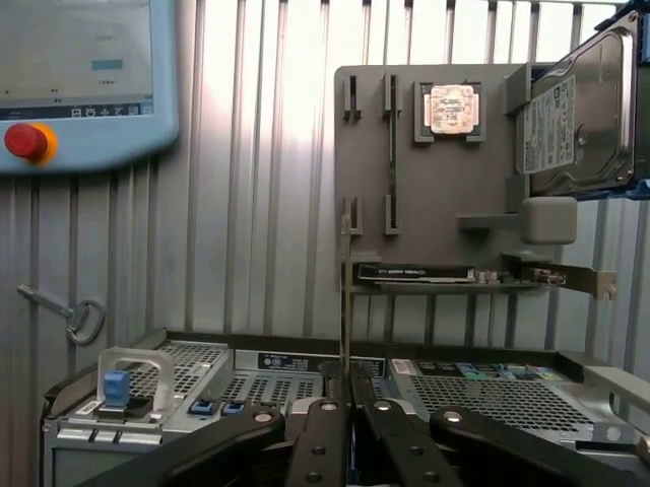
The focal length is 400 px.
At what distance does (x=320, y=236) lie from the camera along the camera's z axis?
15.26 inches

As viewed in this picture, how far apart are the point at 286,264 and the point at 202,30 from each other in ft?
0.79

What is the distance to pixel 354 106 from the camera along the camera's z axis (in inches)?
14.30

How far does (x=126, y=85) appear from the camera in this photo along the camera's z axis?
1.160 feet

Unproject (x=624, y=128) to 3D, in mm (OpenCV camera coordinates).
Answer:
(177, -71, 233)

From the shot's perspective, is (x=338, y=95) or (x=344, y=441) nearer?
(x=344, y=441)

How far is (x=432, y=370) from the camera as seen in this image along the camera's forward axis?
1.152 feet

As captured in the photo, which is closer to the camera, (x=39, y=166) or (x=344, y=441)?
(x=344, y=441)

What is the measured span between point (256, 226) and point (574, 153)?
26.9 centimetres

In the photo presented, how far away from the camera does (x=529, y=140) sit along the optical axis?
33.9 cm

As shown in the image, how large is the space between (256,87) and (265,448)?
357 mm

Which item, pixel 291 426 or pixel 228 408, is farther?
pixel 228 408

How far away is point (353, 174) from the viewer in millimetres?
377

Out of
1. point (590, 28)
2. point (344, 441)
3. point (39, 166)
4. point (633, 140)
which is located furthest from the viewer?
point (590, 28)

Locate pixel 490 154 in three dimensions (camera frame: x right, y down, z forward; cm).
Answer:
(15.6, -8.8, 37.3)

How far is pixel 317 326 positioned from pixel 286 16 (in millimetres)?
301

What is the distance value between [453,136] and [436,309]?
0.17 m

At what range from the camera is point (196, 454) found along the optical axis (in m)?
0.08

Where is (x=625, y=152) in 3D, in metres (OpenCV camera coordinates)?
(0.179, -0.057, 0.234)

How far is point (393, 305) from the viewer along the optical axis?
39.2cm

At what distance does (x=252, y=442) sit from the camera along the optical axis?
89 mm

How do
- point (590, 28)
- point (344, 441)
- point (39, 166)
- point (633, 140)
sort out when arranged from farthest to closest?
1. point (590, 28)
2. point (39, 166)
3. point (633, 140)
4. point (344, 441)

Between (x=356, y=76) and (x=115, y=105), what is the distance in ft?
0.71
